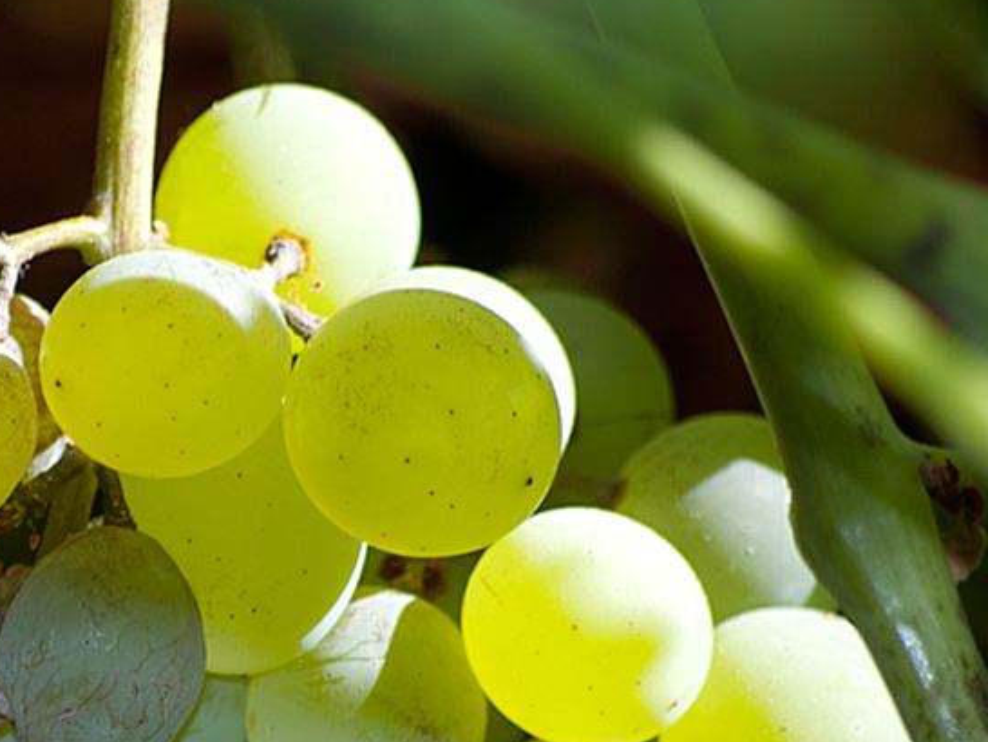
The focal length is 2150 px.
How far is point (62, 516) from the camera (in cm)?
14.2
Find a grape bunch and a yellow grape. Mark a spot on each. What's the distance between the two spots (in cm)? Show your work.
Grape bunch: pixel (373, 715), depth ≈ 14.5 cm
Yellow grape: pixel (424, 422), depth ≈ 12.9 cm
Difference in the image plane ≈ 1.8 cm
Depth difference = 14.5 - 12.9 = 1.6 cm
Straight-line distance = sqrt(difference in the image plane^2 + depth difference^2) = sqrt(1.8^2 + 1.6^2) = 2.4 cm
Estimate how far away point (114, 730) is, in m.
0.133
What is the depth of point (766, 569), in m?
0.153
